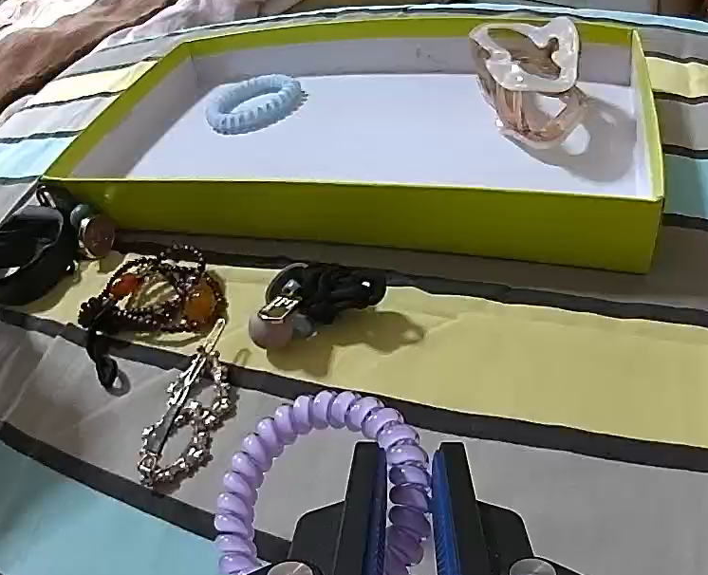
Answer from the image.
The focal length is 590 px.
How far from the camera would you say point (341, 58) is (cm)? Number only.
32
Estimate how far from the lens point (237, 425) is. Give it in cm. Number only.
18
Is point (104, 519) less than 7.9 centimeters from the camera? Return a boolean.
false
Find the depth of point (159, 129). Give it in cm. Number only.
33
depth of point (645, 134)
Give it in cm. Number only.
21
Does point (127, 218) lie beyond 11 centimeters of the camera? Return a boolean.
true
